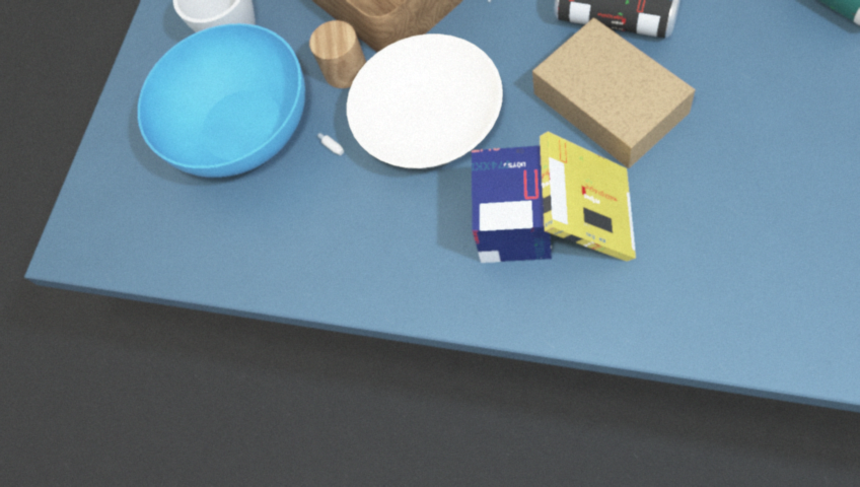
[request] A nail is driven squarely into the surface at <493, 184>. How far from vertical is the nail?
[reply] approx. 0°
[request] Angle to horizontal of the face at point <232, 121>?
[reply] approx. 0°
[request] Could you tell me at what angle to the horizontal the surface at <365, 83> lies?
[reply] approx. 61°
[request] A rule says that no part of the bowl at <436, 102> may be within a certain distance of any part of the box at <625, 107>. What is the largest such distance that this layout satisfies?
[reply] approx. 3.6 cm
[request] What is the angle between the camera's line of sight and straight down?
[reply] approx. 26°
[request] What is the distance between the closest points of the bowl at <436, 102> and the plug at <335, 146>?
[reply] approx. 3.6 cm
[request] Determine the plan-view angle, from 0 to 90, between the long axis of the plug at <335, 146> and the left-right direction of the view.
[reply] approx. 43°
